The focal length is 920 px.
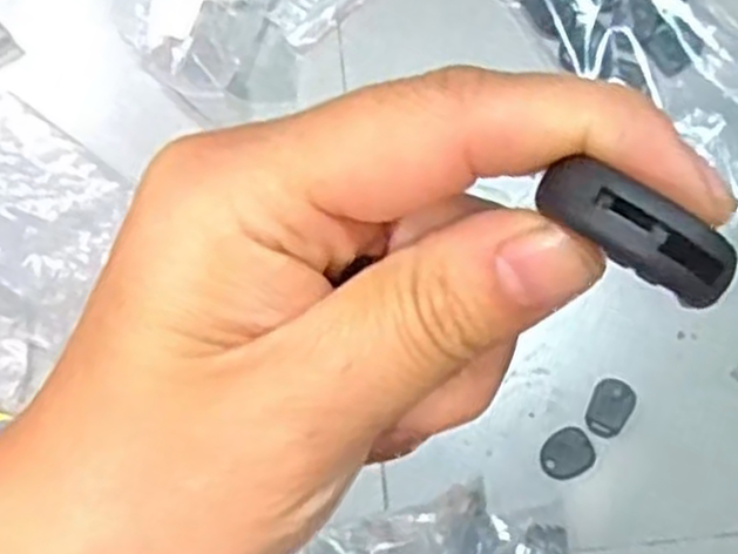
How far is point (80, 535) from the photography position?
0.137 metres

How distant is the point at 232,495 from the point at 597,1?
60.2cm

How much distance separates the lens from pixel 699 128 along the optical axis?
64.0 centimetres

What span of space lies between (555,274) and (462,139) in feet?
0.076

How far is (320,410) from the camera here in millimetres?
130

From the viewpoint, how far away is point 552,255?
12.6 centimetres

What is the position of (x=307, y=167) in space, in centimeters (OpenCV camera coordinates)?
(-0.8, -1.5, 12.5)

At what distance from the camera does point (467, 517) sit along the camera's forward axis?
1.966 feet

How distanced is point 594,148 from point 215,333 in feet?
0.189

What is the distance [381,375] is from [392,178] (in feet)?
0.092

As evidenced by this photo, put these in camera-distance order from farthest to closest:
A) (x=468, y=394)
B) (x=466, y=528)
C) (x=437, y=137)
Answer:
1. (x=466, y=528)
2. (x=468, y=394)
3. (x=437, y=137)

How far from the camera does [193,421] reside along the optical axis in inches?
5.13

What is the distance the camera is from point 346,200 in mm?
127

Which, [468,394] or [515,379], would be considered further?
[515,379]

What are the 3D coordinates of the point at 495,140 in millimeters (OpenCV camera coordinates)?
(17, -18, 122)

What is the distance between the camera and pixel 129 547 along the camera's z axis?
136 millimetres

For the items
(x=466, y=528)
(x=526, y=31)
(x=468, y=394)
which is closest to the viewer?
(x=468, y=394)

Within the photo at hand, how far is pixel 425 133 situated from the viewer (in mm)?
123

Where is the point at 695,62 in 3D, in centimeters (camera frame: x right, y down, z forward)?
(23.6, -15.5, 65.3)

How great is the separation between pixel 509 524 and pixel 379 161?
0.527 metres

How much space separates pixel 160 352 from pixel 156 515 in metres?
0.025

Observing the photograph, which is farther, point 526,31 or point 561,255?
point 526,31

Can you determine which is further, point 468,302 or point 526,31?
point 526,31
